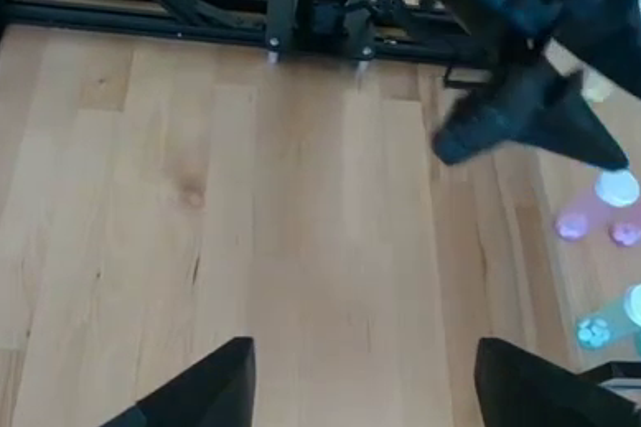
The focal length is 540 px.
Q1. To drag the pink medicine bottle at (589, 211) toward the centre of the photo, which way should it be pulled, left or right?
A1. left

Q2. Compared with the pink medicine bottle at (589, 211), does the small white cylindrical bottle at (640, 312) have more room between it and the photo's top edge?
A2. yes

